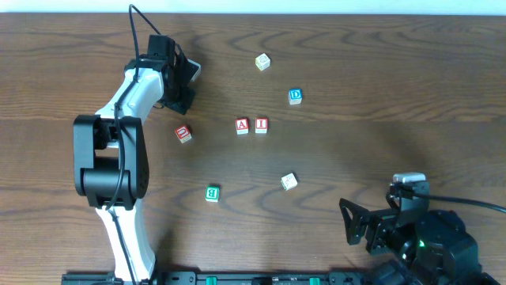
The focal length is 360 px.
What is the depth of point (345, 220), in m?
0.61
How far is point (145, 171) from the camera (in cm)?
56.8
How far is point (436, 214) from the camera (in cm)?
46.4
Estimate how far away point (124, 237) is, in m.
0.60
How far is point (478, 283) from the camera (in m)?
0.46
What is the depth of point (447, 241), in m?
0.43
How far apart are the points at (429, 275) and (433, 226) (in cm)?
8.1
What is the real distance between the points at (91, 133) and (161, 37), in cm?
32.6
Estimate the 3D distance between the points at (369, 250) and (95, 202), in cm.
42.9
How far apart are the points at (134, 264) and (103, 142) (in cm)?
23.5
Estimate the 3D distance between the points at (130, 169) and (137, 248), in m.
0.18
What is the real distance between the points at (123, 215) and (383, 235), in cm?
40.4
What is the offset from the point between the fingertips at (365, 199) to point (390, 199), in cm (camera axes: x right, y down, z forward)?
4.8, 0.2, 0.6
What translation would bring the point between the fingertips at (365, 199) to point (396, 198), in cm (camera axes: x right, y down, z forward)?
5.3, -0.3, -0.8
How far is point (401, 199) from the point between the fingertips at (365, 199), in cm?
6.0
